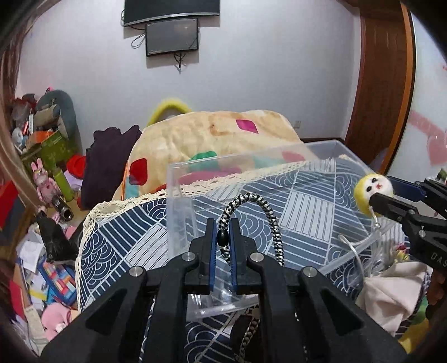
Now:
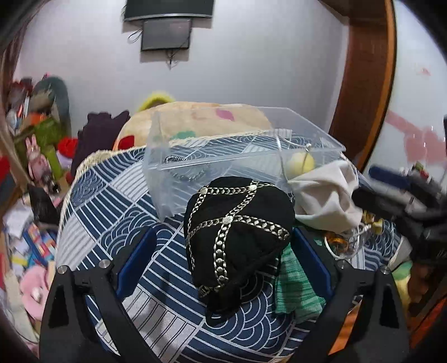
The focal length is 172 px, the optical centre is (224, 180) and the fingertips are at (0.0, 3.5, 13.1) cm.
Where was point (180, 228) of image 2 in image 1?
[223, 329]
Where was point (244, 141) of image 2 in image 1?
[284, 184]
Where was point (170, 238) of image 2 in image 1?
[212, 338]
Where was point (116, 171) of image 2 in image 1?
[130, 239]
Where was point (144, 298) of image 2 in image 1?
out of view
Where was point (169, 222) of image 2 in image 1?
[208, 324]
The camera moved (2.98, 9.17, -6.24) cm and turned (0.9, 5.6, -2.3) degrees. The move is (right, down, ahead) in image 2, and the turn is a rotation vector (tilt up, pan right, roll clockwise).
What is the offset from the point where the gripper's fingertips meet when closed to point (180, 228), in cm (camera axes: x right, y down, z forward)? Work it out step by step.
Match in image 1: (223, 329)
Lens distortion: too large to triangulate
Depth by eye ≈ 17.8 cm
Right of the camera ≈ -4.8 cm
Down from the camera ≈ 5.2 cm
Offset = (right, down, depth) - fingertips = (-4.8, 5.2, 17.8) - (0.0, 3.5, 13.1) = (-4.8, 1.7, 4.7) cm
Between the fingers? no
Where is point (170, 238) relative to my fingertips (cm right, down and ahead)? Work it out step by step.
Match in image 1: (212, 338)
Lens distortion: too large to triangulate
Depth by eye ≈ 16.8 cm
Right of the camera ≈ -5.7 cm
Down from the camera ≈ 6.1 cm
Offset = (right, down, depth) - fingertips = (-5.7, 6.1, 16.8) - (0.0, 3.5, 13.1) = (-5.7, 2.6, 3.7) cm
Between the fingers? no
